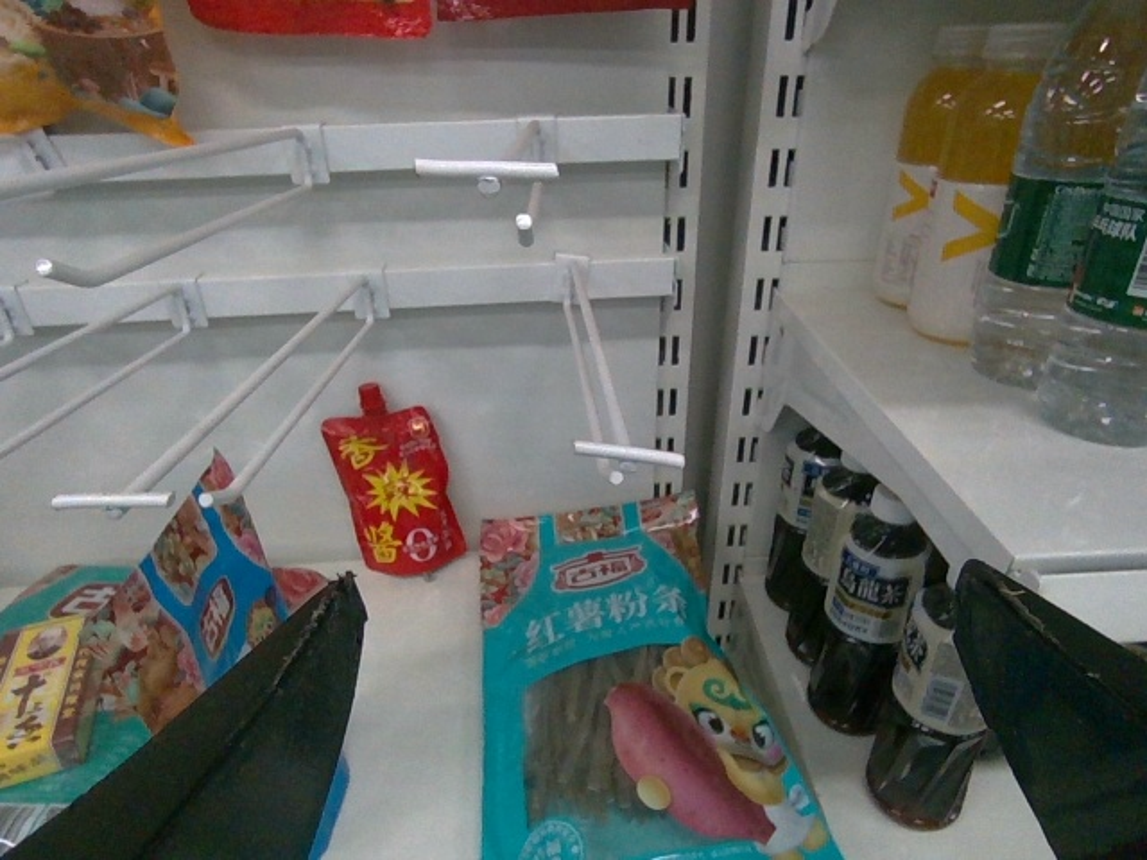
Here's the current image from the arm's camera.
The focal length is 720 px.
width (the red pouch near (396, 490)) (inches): 3.5
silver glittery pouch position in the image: not found
